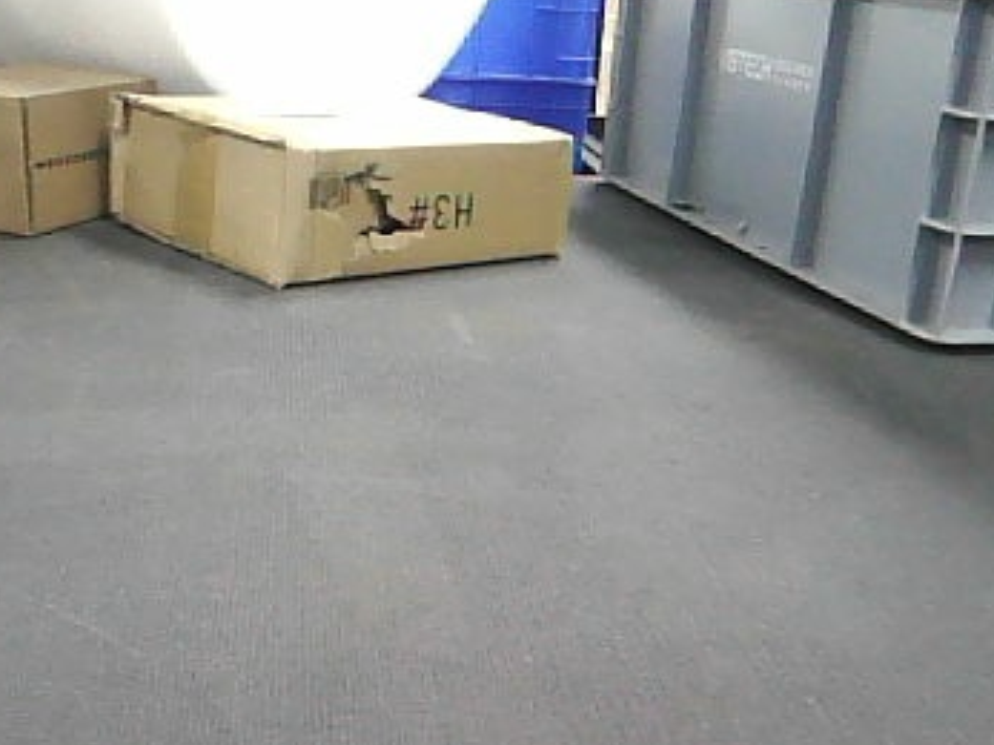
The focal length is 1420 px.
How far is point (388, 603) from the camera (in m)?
0.515
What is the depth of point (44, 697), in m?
0.441
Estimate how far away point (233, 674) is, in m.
0.460
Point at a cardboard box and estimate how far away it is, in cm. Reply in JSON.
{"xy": [413, 184], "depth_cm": 95.7}
